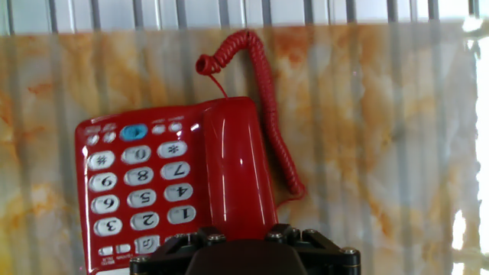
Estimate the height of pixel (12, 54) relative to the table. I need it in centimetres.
0.0 cm.
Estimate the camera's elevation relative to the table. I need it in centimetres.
33.4 cm.
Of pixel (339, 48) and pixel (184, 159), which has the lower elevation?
Pixel (339, 48).
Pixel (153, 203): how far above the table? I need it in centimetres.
4.4 cm.
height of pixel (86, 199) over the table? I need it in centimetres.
4.0 cm.
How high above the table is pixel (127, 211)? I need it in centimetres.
4.4 cm.
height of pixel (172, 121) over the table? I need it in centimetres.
3.5 cm.
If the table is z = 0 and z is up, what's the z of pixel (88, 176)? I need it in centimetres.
3.6 cm.
